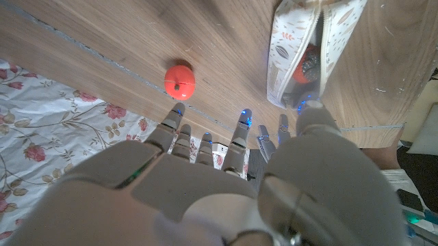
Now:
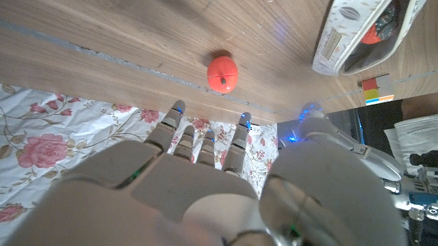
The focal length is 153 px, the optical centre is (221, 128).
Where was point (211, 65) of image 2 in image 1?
[169, 70]
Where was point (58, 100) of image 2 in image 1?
[10, 70]
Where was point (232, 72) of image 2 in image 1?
[188, 81]
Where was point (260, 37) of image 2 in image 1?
[216, 56]
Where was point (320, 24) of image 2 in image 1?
[266, 58]
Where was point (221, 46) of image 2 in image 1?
[181, 55]
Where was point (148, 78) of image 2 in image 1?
[112, 71]
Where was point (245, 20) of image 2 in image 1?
[199, 36]
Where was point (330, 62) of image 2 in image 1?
[274, 93]
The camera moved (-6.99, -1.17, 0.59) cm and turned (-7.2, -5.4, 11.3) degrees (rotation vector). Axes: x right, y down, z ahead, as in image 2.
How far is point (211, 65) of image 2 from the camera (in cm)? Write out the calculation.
Match in image 1: (169, 70)
Lens distortion: small, but non-square pixels can throw off triangulation
Depth by eye ~ 26.2 cm
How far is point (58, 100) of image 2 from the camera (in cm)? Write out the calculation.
Match in image 1: (10, 70)
Lens distortion: small, but non-square pixels can throw off triangulation
Depth by eye ~ 40.8 cm
